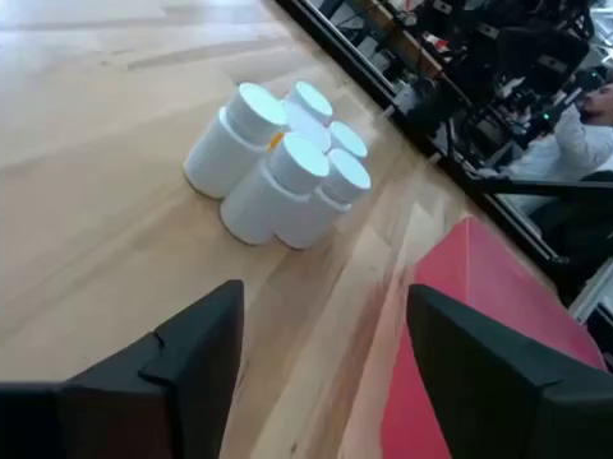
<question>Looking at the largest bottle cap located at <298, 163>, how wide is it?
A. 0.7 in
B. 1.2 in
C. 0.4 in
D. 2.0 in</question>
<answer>B</answer>
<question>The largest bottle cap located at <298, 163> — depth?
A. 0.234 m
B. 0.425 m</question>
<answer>A</answer>
